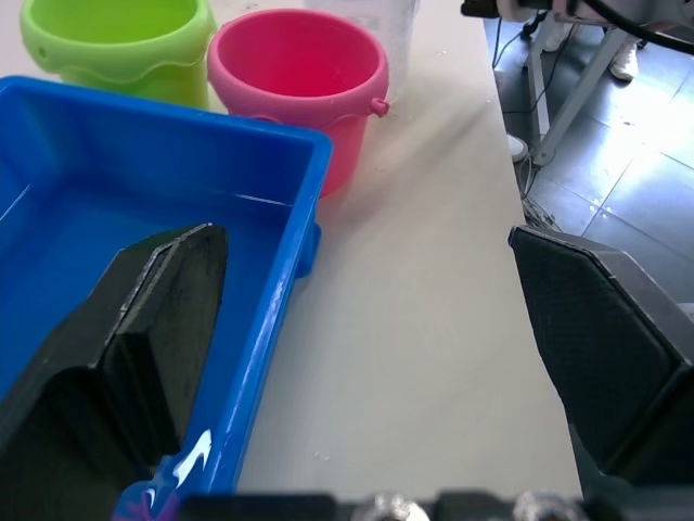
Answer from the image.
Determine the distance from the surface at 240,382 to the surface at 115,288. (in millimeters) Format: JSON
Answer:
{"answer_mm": 105}
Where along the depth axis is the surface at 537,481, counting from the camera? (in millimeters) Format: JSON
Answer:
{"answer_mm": 225}
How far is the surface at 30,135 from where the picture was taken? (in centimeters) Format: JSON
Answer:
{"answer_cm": 25.5}
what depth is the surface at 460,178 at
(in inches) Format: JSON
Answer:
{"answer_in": 14.1}
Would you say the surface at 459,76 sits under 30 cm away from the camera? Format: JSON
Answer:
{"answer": false}
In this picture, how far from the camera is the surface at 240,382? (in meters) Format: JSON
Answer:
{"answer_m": 0.160}
